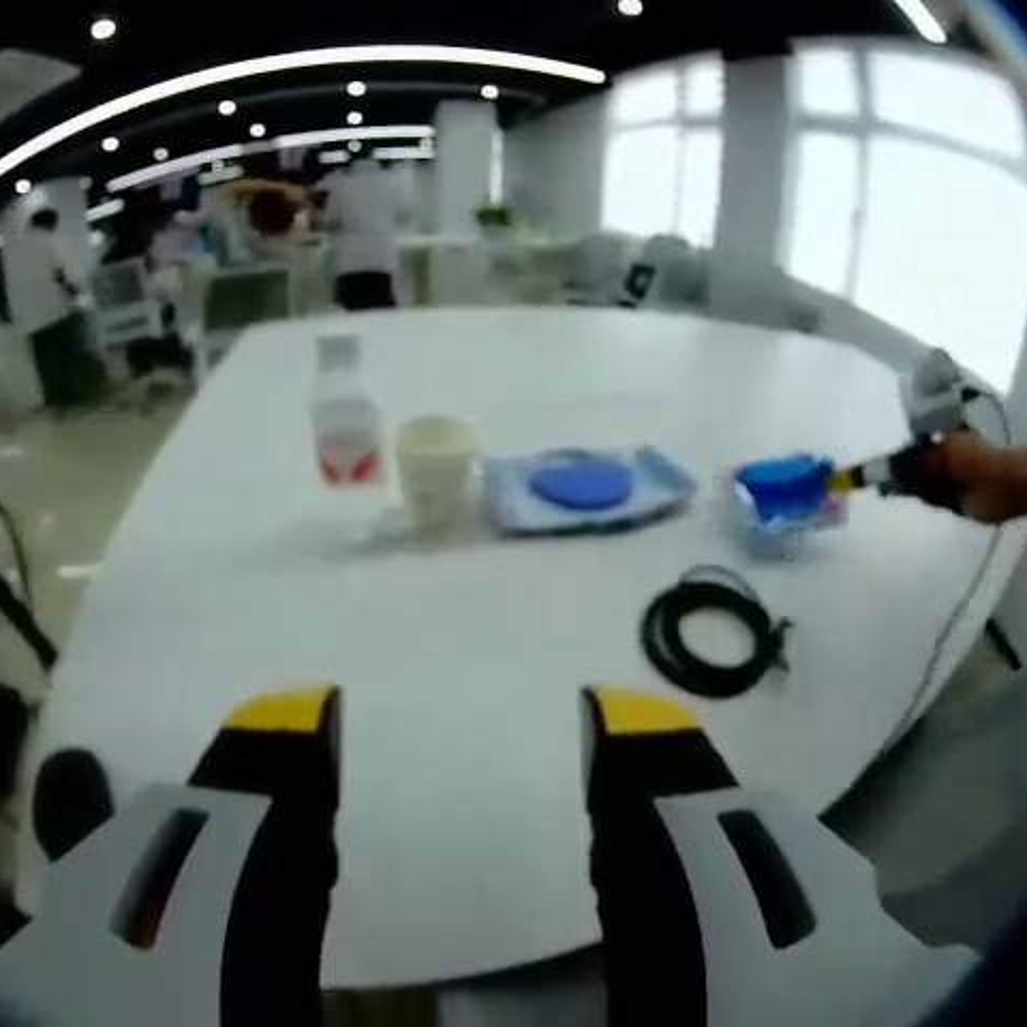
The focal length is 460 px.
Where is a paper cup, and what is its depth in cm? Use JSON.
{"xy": [435, 448], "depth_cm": 36.0}
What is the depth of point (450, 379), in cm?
67.4
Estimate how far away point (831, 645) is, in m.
0.272
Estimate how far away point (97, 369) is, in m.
2.419
